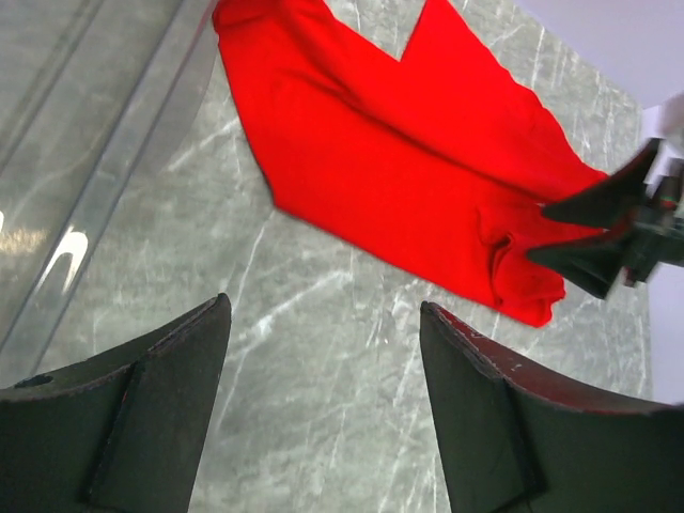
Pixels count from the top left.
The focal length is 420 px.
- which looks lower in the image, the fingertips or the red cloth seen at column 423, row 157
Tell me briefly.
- The fingertips are lower in the image.
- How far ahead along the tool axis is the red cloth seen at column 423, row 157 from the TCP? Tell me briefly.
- 26.8 centimeters or so.
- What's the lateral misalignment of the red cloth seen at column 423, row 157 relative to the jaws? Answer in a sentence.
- It comes to 8.6 centimeters right.
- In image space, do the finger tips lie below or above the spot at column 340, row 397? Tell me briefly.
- The finger tips appear above the spot at column 340, row 397 in the image.
